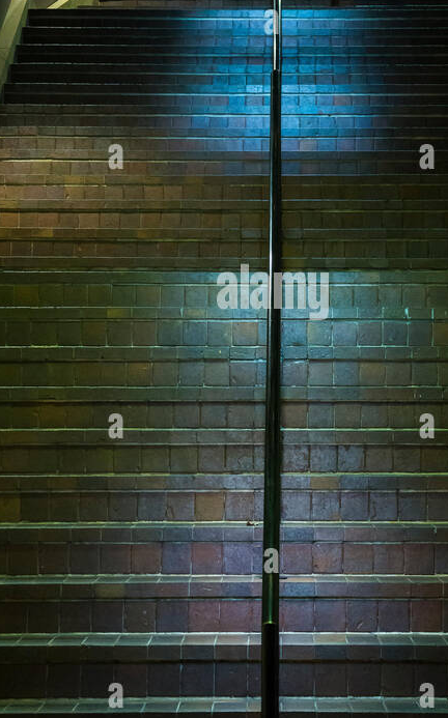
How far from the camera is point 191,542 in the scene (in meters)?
4.01

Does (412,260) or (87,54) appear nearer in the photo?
(412,260)

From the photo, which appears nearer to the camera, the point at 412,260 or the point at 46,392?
the point at 46,392

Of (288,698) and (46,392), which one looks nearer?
(288,698)

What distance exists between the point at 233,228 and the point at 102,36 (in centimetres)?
304

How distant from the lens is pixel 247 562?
397 centimetres

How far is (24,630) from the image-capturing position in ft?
12.5

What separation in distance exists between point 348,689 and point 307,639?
0.67ft

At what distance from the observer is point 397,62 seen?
25.8 ft

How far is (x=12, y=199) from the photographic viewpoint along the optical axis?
6470 millimetres

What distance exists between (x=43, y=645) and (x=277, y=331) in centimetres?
122

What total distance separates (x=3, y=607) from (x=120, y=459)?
82cm

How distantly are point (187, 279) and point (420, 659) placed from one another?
2345mm

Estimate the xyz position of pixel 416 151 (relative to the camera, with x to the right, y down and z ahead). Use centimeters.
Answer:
(112, -121, 675)

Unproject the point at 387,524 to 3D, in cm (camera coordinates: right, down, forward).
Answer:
(57, 58, 406)

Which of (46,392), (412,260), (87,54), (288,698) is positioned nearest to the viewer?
(288,698)

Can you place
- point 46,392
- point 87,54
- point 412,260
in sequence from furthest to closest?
point 87,54, point 412,260, point 46,392

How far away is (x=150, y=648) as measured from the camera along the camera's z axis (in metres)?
3.61

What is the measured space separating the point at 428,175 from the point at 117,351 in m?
2.47

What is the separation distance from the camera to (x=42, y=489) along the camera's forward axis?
4.27 metres

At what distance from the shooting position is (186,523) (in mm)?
4136

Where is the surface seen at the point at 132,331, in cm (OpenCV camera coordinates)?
(-40, -12, 506)

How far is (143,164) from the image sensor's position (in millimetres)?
6723
